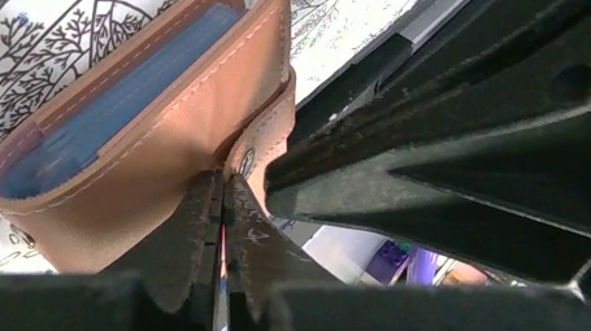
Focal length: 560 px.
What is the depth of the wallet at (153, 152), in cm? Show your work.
Physical size ≈ 7.5 cm
Edge pixels: (35, 246), (289, 47)
Size in the image = sqrt((289 - 35)^2 + (246 - 47)^2) = 323 px
Distance = focal length * physical size / size in the image = 560 * 7.5 / 323 = 13.0 cm
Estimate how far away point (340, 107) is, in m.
0.257
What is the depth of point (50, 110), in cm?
11.1
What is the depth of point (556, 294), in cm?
3.4
